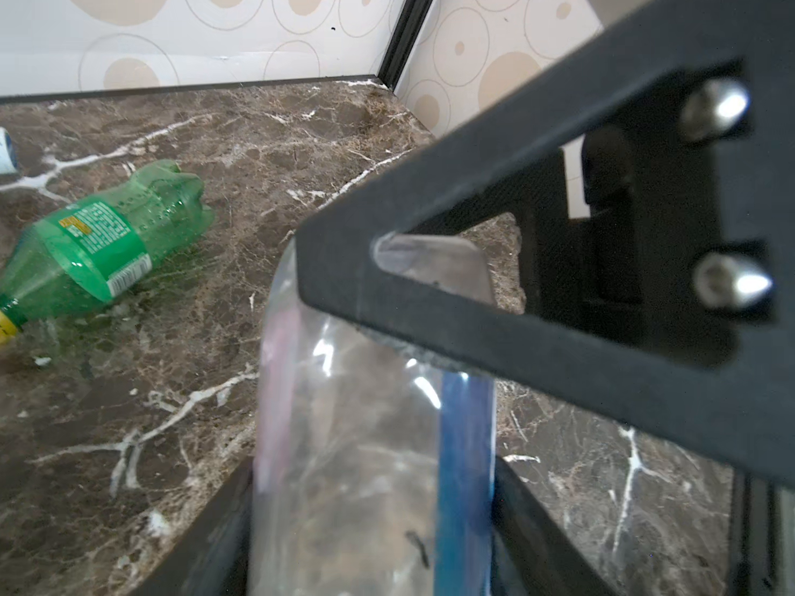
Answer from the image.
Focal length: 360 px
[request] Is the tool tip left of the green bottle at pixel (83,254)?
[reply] no
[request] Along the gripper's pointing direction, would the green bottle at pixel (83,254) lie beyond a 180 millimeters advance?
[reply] no
